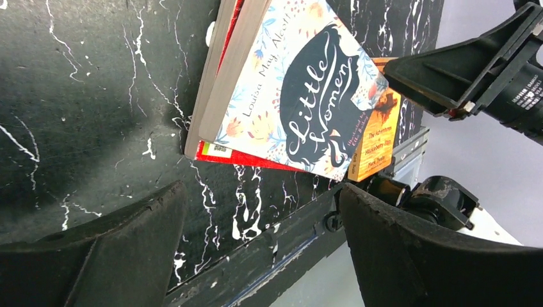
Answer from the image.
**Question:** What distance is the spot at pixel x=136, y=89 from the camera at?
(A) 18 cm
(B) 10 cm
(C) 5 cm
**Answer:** A

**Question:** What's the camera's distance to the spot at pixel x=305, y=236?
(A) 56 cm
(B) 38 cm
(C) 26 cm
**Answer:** B

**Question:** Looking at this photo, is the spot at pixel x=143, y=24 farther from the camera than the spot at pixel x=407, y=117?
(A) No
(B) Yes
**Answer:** A

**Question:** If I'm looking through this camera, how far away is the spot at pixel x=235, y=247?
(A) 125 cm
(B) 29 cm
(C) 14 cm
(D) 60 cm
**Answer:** B

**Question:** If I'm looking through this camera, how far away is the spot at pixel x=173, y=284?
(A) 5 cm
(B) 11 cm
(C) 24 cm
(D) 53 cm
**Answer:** C

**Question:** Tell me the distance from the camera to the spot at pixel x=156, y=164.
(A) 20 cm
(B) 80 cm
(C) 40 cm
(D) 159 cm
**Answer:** A

